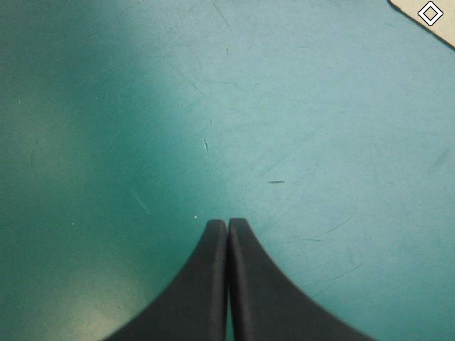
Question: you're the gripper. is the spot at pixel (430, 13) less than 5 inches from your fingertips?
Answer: no

